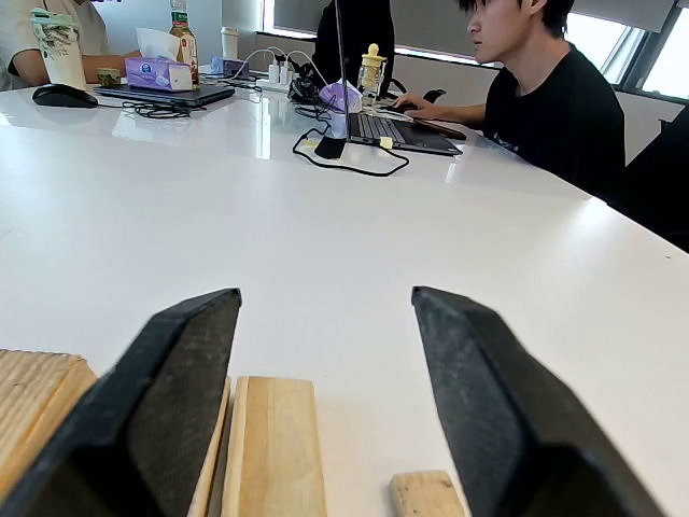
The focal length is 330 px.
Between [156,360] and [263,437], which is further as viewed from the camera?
[263,437]

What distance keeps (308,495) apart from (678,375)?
0.24 metres

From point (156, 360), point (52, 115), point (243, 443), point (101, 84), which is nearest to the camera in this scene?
point (156, 360)

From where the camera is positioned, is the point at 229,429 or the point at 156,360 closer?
the point at 156,360

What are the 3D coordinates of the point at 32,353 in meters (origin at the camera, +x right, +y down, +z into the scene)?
(-0.117, 0.030, 0.123)

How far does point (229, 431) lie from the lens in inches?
5.19

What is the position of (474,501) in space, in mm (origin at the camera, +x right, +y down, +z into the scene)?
(27, 45, 66)

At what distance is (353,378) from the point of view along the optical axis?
0.17 meters

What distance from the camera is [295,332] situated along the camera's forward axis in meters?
0.19

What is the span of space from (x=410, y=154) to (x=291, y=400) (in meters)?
0.59

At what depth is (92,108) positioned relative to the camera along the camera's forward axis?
552mm

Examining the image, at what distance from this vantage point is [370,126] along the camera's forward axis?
750 mm

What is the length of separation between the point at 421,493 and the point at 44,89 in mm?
770

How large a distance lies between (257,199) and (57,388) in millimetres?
247

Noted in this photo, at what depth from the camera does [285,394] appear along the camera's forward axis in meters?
0.14

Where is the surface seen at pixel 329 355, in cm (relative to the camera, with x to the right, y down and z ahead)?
(-0.5, 4.3, 17.7)

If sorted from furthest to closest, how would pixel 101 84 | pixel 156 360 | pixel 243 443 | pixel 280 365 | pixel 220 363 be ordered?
pixel 101 84 → pixel 280 365 → pixel 243 443 → pixel 220 363 → pixel 156 360

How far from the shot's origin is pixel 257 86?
40.49 inches

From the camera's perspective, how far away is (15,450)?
9.6 centimetres

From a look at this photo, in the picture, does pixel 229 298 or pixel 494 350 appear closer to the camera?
pixel 494 350

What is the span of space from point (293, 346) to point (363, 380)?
0.04 meters

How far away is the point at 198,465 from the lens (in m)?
0.07

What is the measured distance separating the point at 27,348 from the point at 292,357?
128 millimetres
